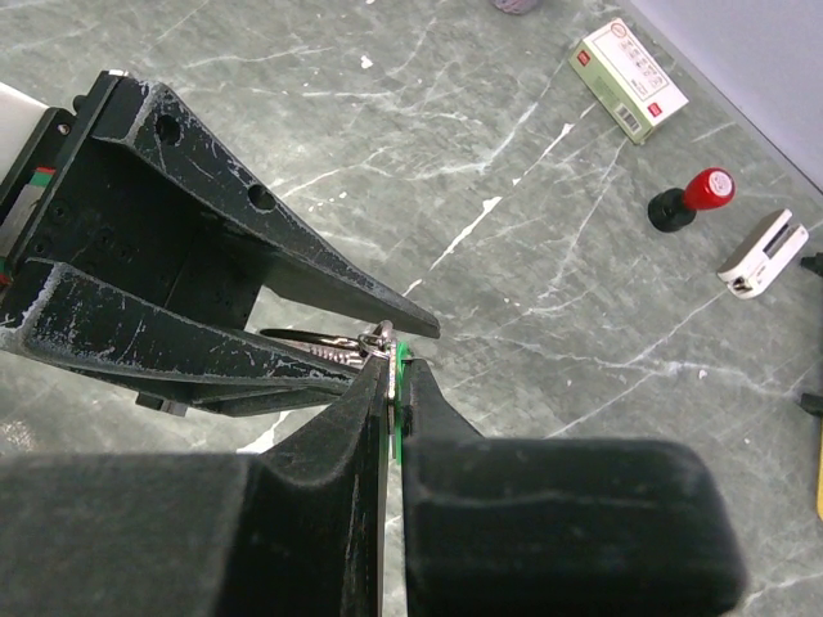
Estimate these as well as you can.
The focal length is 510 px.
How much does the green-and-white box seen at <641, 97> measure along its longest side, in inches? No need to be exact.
4
